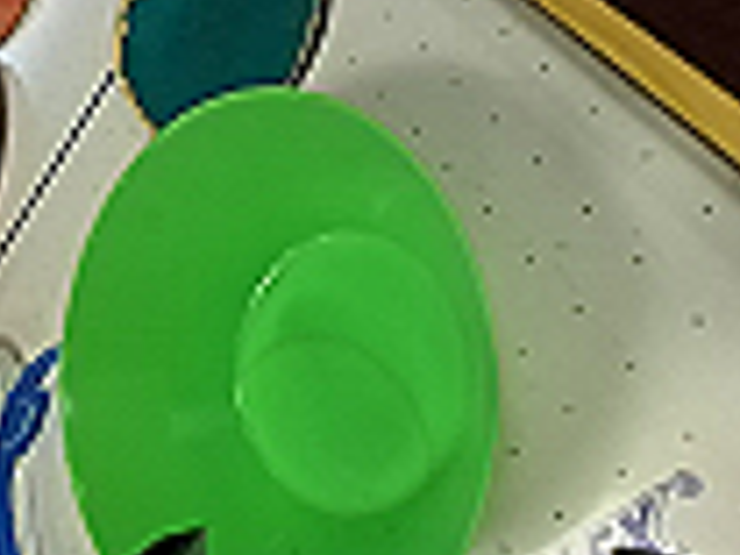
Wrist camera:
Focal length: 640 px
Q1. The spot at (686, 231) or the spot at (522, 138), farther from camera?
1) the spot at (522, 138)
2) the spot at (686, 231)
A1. 1

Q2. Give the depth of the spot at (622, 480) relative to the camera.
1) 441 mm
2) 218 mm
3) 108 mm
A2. 2

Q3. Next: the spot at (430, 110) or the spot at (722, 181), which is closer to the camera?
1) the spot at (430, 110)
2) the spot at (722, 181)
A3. 2

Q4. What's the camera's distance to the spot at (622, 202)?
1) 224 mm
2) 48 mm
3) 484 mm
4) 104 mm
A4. 1

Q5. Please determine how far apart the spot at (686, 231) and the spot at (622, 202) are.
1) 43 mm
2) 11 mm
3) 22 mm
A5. 3

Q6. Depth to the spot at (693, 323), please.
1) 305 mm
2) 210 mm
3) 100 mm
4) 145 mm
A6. 2

